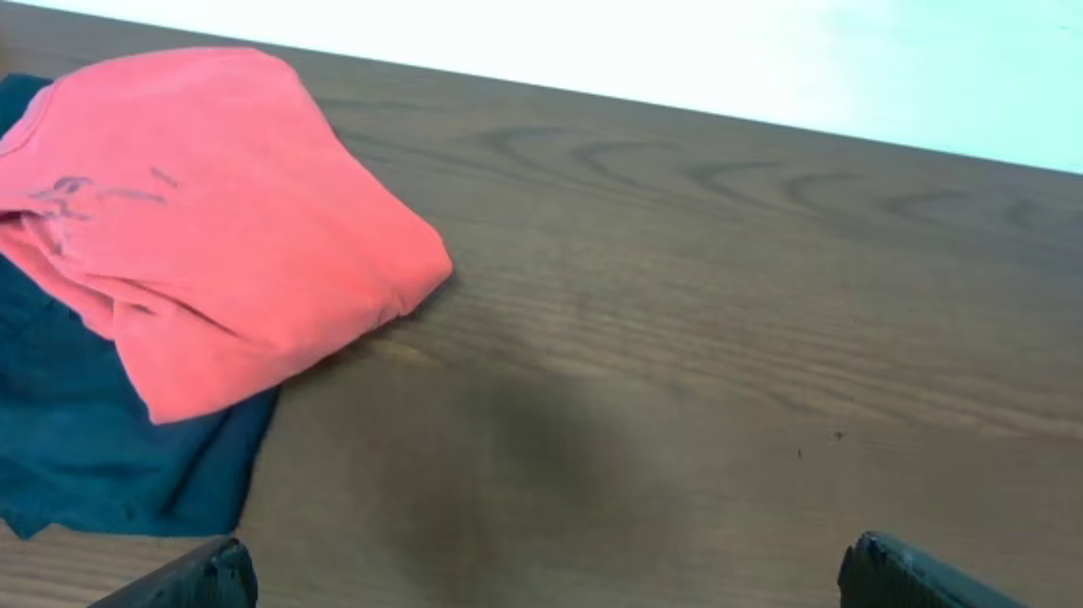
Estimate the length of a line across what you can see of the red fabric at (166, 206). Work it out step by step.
Actual span ≈ 23.3 cm
Endpoints: (57, 82), (308, 366)
Apparent span = √((308 - 57)² + (366 - 82)²) = 379 px
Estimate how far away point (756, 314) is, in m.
0.51
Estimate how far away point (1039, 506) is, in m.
0.44
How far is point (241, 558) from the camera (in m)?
0.09
